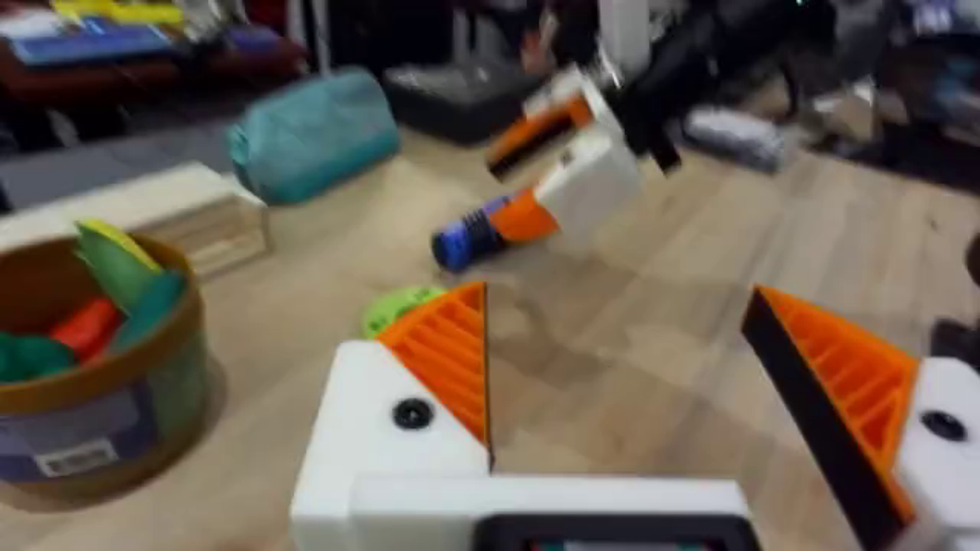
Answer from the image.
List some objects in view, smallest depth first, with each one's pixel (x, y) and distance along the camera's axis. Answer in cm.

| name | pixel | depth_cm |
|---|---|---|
| brown bucket | [101, 427] | 28.1 |
| green toy vegetable | [120, 267] | 32.8 |
| red toy vegetable | [89, 329] | 33.6 |
| green ball | [386, 309] | 43.6 |
| blue cylinder | [467, 241] | 50.9 |
| teal pouch | [293, 144] | 59.1 |
| black case | [470, 101] | 74.1 |
| blue book | [111, 43] | 126.4 |

